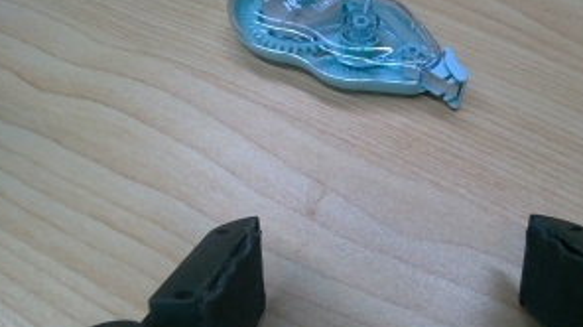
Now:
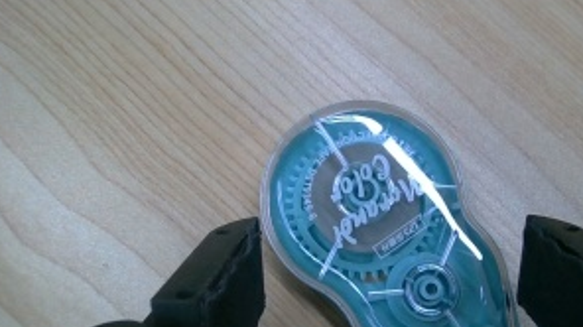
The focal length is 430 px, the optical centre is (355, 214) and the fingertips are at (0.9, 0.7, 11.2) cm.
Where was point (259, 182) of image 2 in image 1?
[225, 23]
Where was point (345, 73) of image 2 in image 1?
out of view
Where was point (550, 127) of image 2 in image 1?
out of view
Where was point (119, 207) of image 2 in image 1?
[121, 59]
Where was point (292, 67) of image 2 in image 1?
out of view
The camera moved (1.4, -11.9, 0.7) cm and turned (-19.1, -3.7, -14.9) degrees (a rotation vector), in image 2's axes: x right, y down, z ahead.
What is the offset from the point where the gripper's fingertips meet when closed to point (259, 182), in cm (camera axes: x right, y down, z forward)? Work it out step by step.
In image 1: (225, 23)
Lens distortion: small
Corrected for the turn = (225, 23) rotated by (19.1, 3.7, 14.9) degrees = (313, -215)
Shift in y = -215 - 182 = -397 px
Pixels from centre = -215 - 214 = -429 px
Depth = (focal length * move down - pixels from centre * move ahead) / shift = (430 * (-11.9) - (-429) * 0.7) / (-397) = (-5117 - (-300.3)) / (-397) = -4816.7 / (-397) = 12.1 cm
Right of the camera = (x - centre x) * depth / focal length = (259 - 355) * 12.1 / 430 = -2.7 cm
Down from the camera = (y - centre y) * depth / focal length = (182 - 214) * 12.1 / 430 = -0.9 cm
From the fingertips = (right, down, depth) - fingertips = (-2.7, -0.9, 12.1) - (0.9, 0.7, 11.2) = (-3.6, -1.6, 0.9) cm
Between the fingers? maybe
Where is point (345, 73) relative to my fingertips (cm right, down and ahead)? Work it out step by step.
In image 1: out of view, so can't triangulate
Depth by eye ≈ 12.9 cm
Right of the camera = (x - centre x) * depth / focal length = (345 - 355) * 12.9 / 430 = -0.3 cm
Down from the camera = (y - centre y) * depth / focal length = (73 - 214) * 12.9 / 430 = -4.2 cm
From the fingertips = (right, down, depth) - fingertips = (-0.3, -4.2, 12.9) - (0.9, 0.7, 11.2) = (-1.2, -4.9, 1.7) cm
Between the fingers? no
